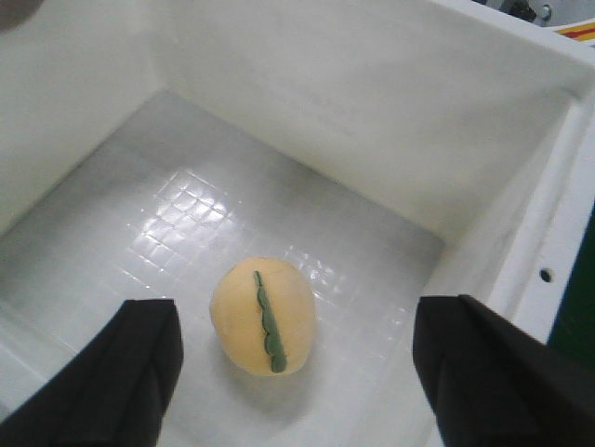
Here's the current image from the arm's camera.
Checking: how far is the striped yellow ball near (262,318) from the point at (95,141)?
Answer: Estimated: 25.9 cm.
Work out how far the point at (318,122) is from the point at (186,99).
Answer: I get 16.4 cm.
Distance between the point at (352,60) and the point at (292,155) please
Answer: They're about 15.1 cm apart.
From the viewpoint of this shot, is the point at (563,169) under 10 cm away?
Answer: No
quick q: the point at (318,122) farther from cam than the striped yellow ball near (262,318)?
Answer: Yes
